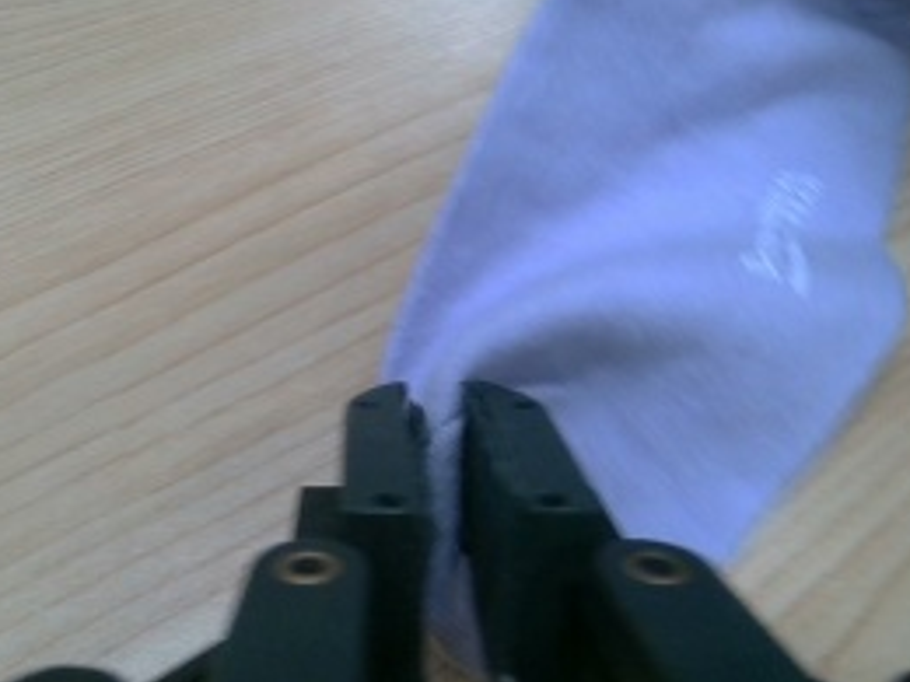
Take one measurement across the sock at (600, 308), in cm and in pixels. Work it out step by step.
Actual size ≈ 7.8 cm
Edge pixels: (414, 277), (884, 356)
Size in pixels = sqrt((884 - 414)^2 + (356 - 277)^2) = 477 px
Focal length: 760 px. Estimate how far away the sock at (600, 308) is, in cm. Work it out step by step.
Distance = focal length * actual size / size in pixels = 760 * 7.8 / 477 = 12.4 cm
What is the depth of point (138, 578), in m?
0.12
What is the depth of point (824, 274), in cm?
12.2
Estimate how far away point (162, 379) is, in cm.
14.2
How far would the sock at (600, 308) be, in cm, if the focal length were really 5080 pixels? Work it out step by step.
Distance = focal length * actual size / size in pixels = 5080 * 7.8 / 477 = 83.1 cm
